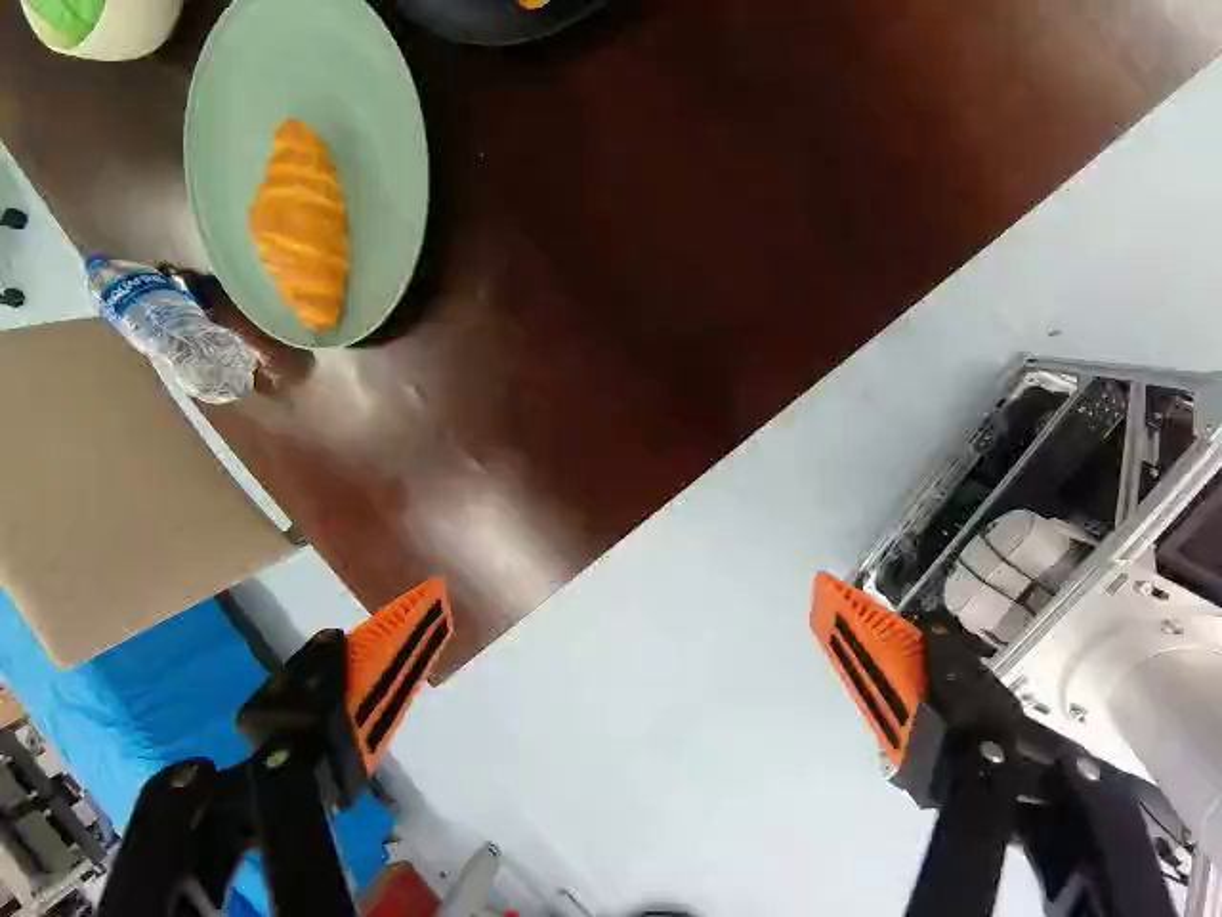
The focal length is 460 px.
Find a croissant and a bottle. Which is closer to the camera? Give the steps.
Croissant: pixel (298, 214), depth ≈ 32.4 cm
Bottle: pixel (155, 314), depth ≈ 39.2 cm
Compare the depths: 32.4 < 39.2
Answer: croissant
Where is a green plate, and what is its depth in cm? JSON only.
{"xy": [319, 62], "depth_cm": 32.1}
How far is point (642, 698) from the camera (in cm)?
130.9
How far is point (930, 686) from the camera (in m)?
0.116
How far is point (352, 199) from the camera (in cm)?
34.5
